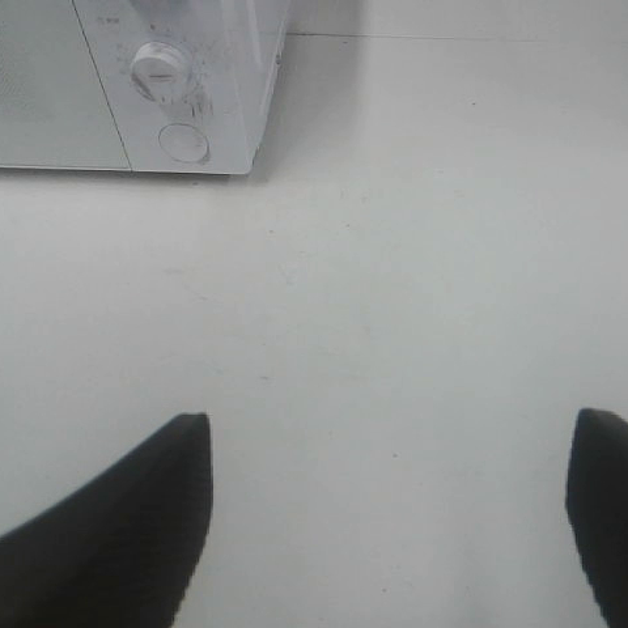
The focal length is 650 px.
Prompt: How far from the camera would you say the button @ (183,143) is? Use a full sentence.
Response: From the lens, the button @ (183,143) is about 49.3 cm away.

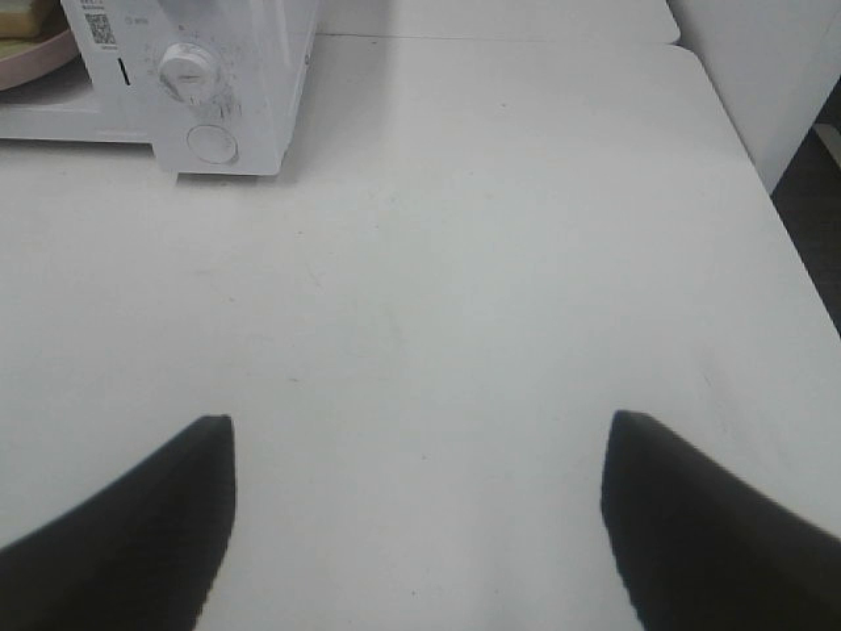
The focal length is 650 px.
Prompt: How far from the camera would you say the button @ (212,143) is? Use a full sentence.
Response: From the lens, the button @ (212,143) is about 49.3 cm away.

